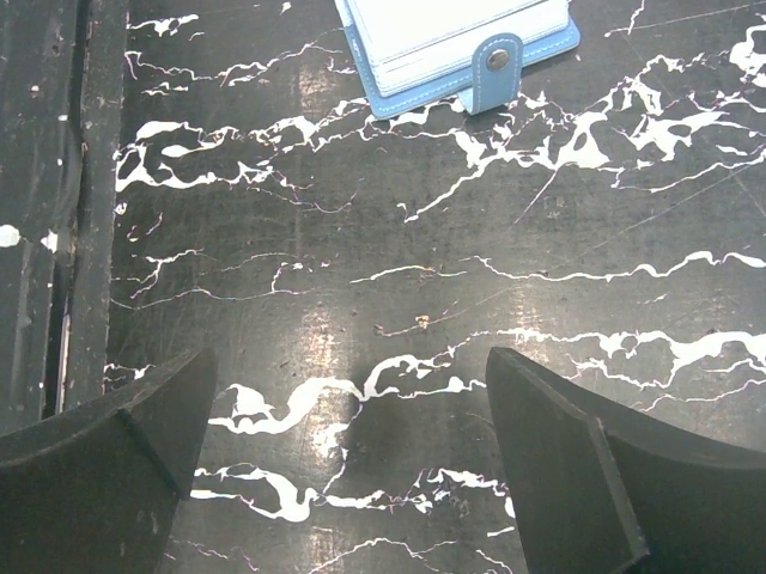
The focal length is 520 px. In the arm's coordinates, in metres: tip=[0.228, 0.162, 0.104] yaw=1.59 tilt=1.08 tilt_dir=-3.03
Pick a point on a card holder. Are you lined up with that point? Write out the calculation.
Card holder: pixel (484, 84)
Spot straight below the gripper: (382, 372)
Gap right in the picture ≈ 0.049 m
Gap up in the picture ≈ 0.121 m
Picture right, in the arm's axes = (cos(yaw), sin(yaw)) = (cos(1.59), sin(1.59)) = (-0.019, 1.000)
Picture up, in the arm's axes = (-sin(yaw), cos(yaw)) = (-1.000, -0.019)
Move = gap right × picture right + gap up × picture up = 0.049 × (-0.019, 1.000) + 0.121 × (-1.000, -0.019) = (-0.122, 0.047) m
Target = tip + move = (0.228, 0.162) + (-0.122, 0.047) = (0.106, 0.209) m
Distance to move = √((-0.122)² + 0.047²) = 0.131 m
Lined up (within 0.02 m)? 0.131 ≥ 0.02, so no
